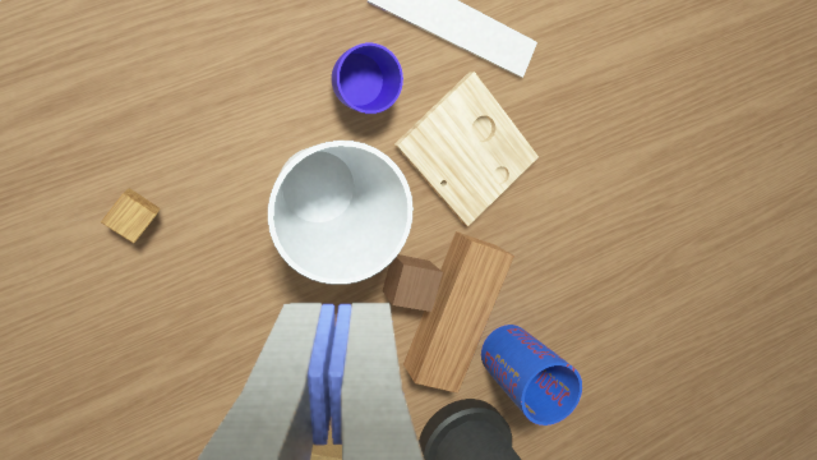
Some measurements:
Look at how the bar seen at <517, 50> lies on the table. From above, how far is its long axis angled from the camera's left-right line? 22 degrees.
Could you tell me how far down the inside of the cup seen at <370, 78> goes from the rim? 41 millimetres.
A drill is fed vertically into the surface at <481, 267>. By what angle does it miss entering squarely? 0 degrees.
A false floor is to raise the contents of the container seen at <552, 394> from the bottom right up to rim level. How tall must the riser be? 74 millimetres.
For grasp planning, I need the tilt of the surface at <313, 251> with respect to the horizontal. 83 degrees.
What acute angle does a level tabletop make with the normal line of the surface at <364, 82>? 90 degrees.
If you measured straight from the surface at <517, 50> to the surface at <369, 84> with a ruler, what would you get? 128 millimetres.
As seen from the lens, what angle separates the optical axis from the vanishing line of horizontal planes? 68 degrees.
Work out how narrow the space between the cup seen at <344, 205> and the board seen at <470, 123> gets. 37 millimetres.
